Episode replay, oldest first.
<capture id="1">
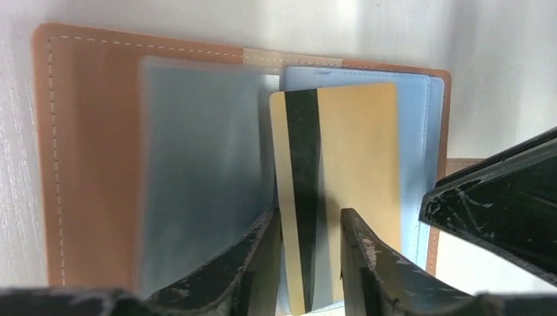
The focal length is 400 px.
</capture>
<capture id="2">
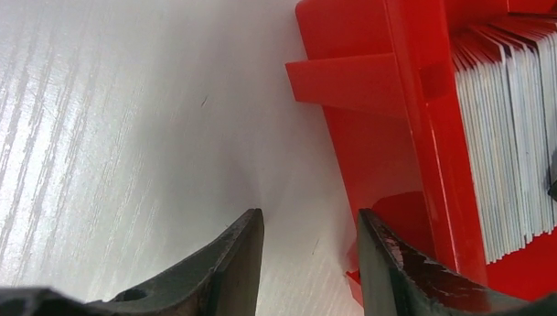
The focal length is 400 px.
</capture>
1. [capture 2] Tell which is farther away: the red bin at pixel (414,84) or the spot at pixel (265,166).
I think the spot at pixel (265,166).
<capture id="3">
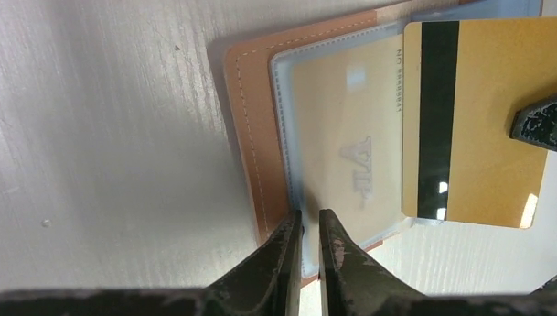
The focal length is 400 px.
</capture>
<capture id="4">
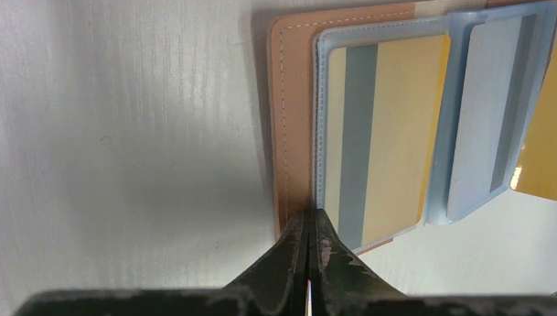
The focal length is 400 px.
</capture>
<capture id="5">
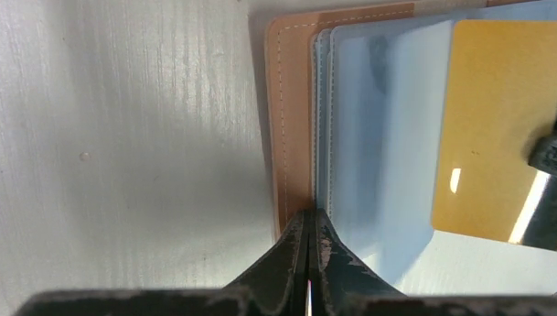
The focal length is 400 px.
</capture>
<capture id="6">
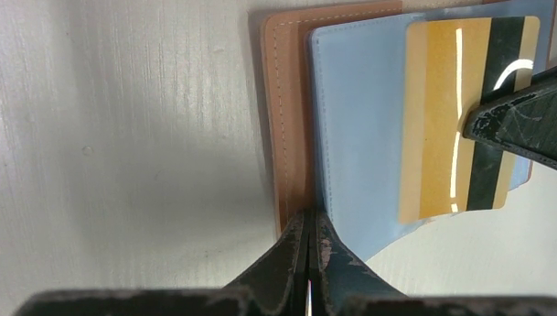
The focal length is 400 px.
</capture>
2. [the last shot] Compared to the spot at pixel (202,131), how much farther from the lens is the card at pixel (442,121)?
The gap is 33 mm.
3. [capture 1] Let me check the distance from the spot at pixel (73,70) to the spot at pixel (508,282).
They're about 285 mm apart.
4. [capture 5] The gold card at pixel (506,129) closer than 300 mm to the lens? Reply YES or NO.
YES.
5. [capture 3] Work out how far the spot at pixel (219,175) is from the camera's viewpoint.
I'd estimate 133 mm.
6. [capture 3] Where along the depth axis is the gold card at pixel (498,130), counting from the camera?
141 mm from the camera.
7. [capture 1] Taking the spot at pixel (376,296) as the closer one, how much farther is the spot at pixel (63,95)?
45 mm farther.
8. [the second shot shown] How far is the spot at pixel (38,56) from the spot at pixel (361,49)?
Best guess: 95 mm.
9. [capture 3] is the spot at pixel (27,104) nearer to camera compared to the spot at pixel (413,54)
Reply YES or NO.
YES.
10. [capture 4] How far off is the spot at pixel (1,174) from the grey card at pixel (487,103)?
Roughly 171 mm in a straight line.
